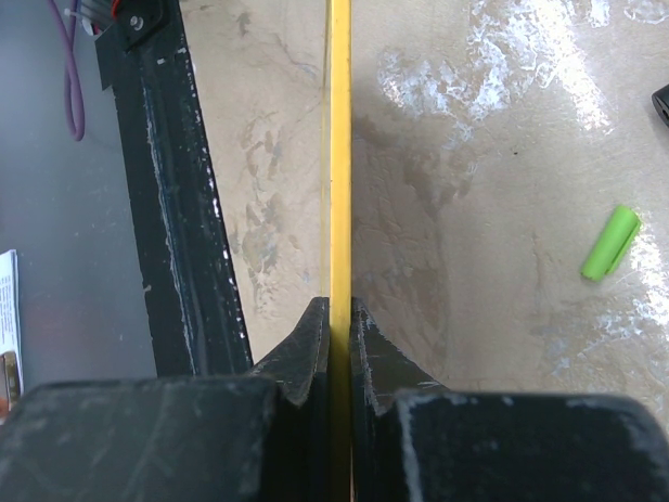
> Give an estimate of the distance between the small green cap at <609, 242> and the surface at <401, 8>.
212mm
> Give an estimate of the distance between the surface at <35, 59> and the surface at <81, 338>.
376mm
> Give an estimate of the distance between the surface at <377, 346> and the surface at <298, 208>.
253mm
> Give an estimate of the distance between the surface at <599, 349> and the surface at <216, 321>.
289mm
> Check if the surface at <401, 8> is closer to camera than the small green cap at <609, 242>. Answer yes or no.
No
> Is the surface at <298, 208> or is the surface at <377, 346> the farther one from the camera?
The surface at <298, 208>
